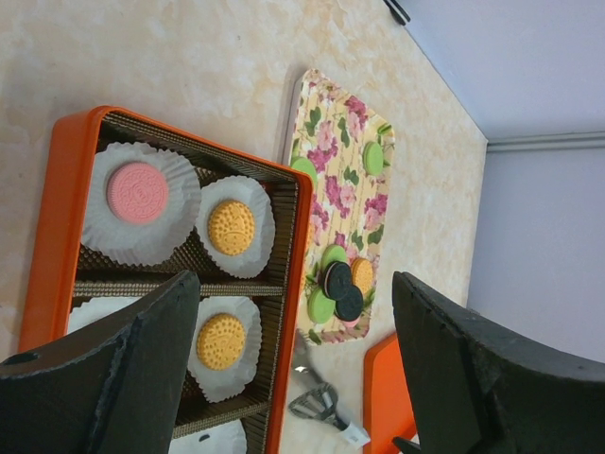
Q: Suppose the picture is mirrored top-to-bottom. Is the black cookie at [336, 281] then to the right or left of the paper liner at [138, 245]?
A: right
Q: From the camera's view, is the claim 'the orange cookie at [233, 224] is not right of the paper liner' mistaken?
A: yes
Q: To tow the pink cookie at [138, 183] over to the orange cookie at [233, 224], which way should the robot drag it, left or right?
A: right
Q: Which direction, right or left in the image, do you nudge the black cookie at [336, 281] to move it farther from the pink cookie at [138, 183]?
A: right
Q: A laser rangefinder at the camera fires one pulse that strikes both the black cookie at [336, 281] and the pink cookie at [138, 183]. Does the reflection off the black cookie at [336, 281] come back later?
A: yes
